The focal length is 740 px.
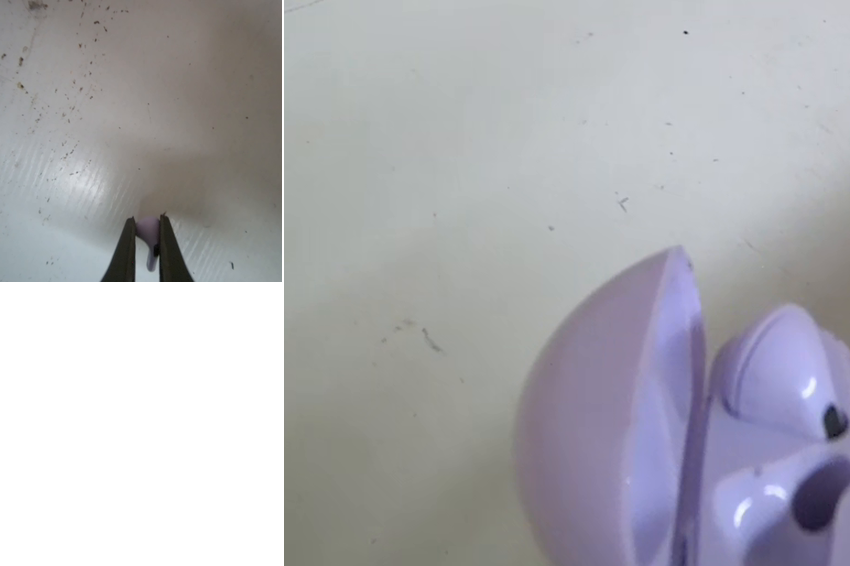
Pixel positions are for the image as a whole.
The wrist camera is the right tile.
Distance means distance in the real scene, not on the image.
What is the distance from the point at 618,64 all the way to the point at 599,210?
0.072 m

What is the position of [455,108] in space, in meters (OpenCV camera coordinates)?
(-0.043, -0.070, 0.330)

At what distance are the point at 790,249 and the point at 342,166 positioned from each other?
0.585 feet

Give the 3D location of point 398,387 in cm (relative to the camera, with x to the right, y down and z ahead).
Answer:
(-5.1, 3.0, 28.2)

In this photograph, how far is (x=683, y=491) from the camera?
0.286ft

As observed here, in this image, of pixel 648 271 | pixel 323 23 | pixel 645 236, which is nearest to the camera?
pixel 648 271

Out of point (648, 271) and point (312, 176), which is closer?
point (648, 271)

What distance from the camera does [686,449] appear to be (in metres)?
0.091

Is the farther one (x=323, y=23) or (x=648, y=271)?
(x=323, y=23)

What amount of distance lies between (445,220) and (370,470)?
0.277ft

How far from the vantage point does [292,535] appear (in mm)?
267

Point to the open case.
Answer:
(796, 517)

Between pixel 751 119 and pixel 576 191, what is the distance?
0.265 ft

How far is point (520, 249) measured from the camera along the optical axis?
0.298 meters

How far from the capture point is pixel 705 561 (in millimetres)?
81

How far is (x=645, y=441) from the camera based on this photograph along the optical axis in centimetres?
8.2

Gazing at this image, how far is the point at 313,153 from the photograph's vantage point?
0.327 metres

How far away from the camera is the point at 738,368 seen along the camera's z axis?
9.5 cm
